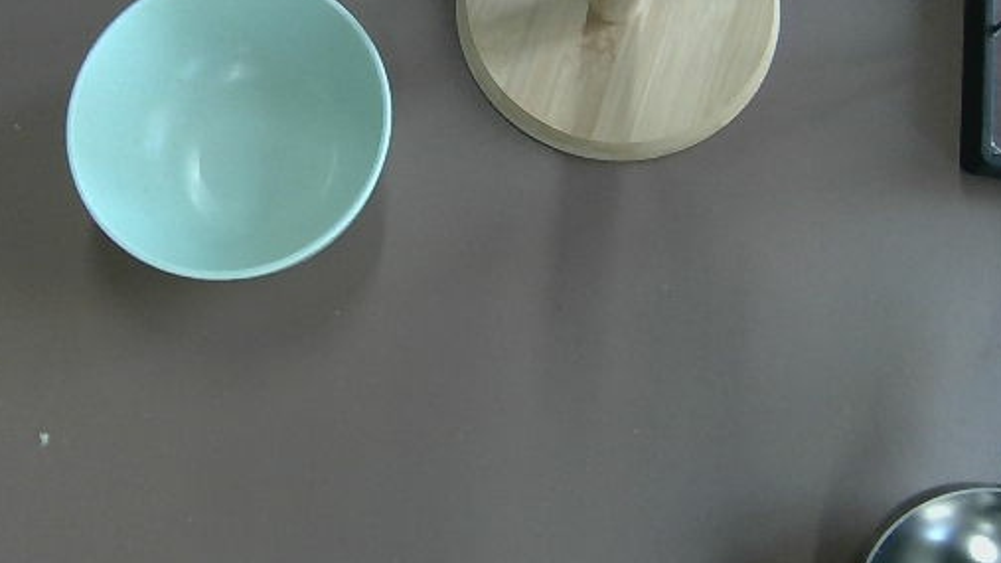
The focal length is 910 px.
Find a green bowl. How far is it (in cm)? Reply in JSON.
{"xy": [233, 113], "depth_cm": 42.6}
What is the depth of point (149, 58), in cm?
40.0
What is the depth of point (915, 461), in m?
0.383
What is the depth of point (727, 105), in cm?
41.5
